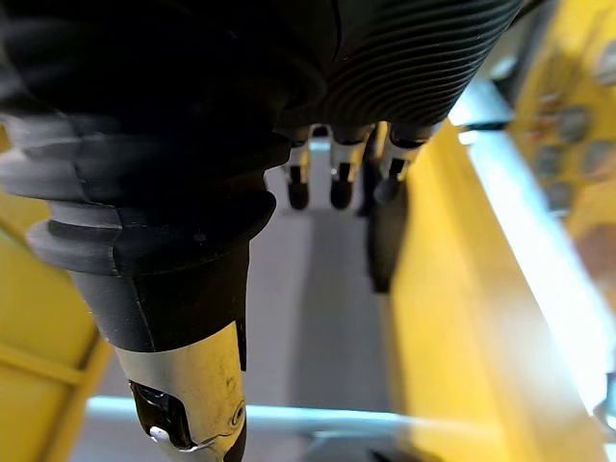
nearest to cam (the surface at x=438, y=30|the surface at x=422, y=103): The surface at x=438, y=30
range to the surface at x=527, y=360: 22 centimeters
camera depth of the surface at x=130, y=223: 5 centimeters
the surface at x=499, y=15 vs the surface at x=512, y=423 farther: The surface at x=512, y=423
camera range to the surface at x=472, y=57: 8 centimeters
